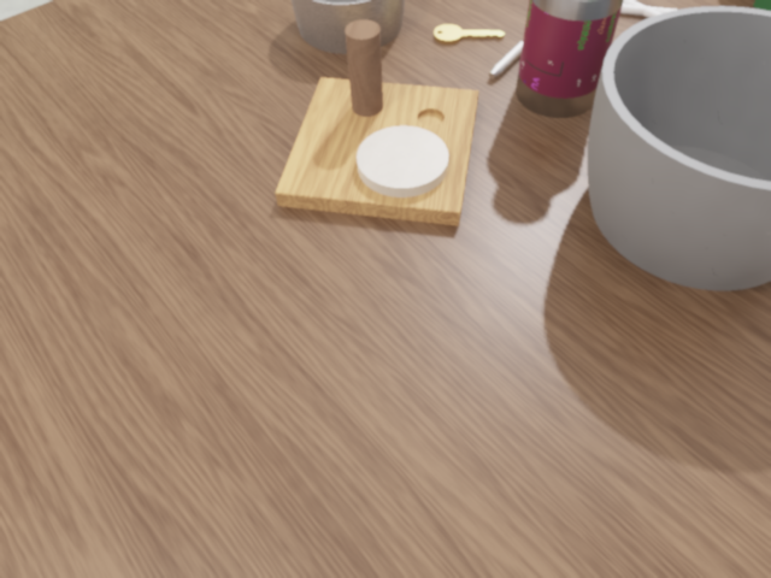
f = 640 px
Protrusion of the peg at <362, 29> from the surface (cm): 5.2
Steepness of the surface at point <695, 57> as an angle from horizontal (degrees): 86
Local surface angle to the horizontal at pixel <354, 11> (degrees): 89
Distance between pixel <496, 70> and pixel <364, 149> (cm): 12.4
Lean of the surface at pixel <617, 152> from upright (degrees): 2
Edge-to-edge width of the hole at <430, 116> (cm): 1.6
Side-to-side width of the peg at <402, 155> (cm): 5.2
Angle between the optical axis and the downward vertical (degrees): 37
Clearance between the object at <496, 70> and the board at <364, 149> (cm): 2.6
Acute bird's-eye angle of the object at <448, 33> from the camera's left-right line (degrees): 13
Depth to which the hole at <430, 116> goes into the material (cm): 0.4
